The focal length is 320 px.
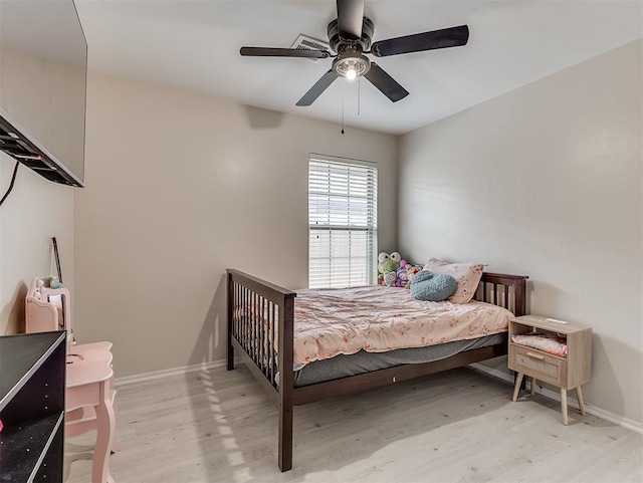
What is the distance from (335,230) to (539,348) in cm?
221

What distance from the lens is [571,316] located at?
2.45 m

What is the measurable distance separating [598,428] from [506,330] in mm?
769

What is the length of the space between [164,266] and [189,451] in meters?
1.54

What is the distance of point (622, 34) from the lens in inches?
81.2

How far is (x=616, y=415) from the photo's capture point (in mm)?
2195

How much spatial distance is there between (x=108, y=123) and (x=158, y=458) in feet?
8.18

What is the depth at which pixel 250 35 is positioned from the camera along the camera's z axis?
82.9 inches

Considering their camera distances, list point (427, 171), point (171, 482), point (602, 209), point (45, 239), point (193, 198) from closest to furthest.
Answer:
point (171, 482) → point (45, 239) → point (602, 209) → point (193, 198) → point (427, 171)

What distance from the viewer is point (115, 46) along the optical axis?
87.9 inches

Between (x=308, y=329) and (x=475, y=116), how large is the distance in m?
2.66

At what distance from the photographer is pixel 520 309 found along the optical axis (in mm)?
2686

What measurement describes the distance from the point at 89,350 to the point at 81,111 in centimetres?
128

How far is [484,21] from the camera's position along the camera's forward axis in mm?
1946

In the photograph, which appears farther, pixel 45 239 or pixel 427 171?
pixel 427 171

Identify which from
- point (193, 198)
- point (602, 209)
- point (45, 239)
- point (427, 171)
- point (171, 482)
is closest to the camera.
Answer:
point (171, 482)

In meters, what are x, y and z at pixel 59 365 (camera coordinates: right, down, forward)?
(-0.94, 0.44, 1.17)

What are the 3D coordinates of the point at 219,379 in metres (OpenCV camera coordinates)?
(-0.88, 1.19, 2.81)

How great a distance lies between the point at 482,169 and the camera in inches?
122

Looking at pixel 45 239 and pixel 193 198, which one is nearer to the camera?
pixel 45 239

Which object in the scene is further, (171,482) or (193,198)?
(193,198)

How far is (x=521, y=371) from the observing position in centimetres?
239

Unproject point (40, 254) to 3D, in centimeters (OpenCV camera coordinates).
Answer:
(-159, 7, 184)
